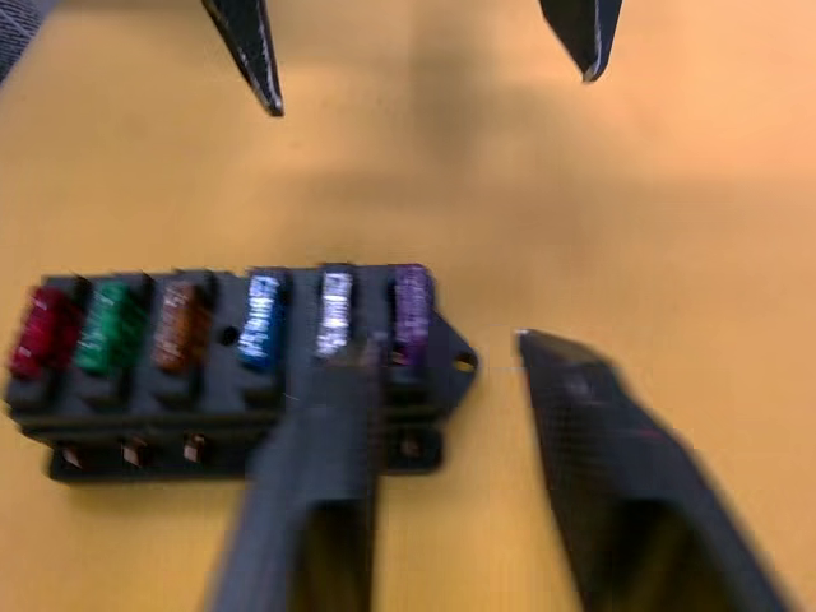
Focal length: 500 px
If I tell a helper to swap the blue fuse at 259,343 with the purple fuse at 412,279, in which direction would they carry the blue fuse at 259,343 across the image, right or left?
right

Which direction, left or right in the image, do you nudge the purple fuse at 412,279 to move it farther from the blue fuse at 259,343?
right

